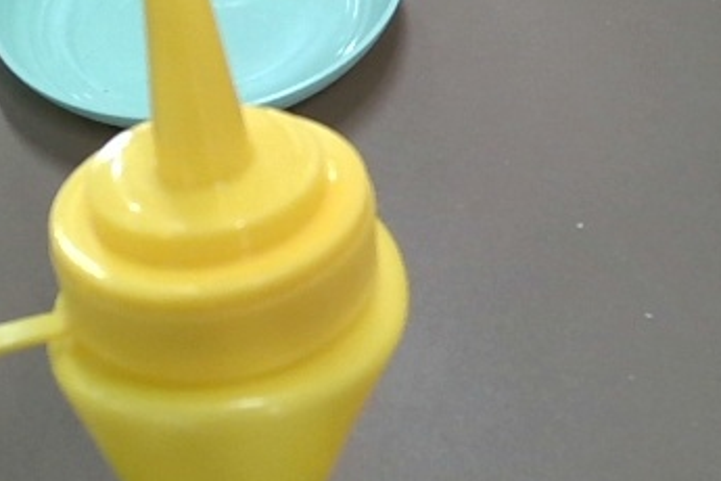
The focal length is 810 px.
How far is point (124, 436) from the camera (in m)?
0.096
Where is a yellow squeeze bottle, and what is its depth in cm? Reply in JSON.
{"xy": [235, 300], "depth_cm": 8.9}
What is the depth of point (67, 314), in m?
0.099
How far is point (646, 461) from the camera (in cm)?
25.5
